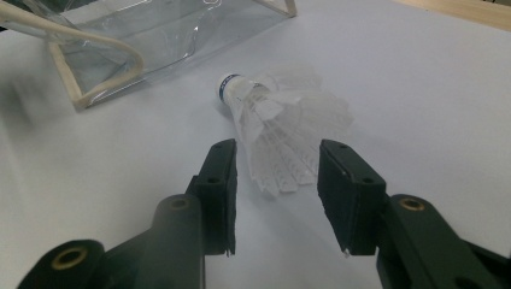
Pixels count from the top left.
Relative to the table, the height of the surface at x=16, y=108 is 0.0 cm.
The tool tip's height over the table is 4.8 cm.
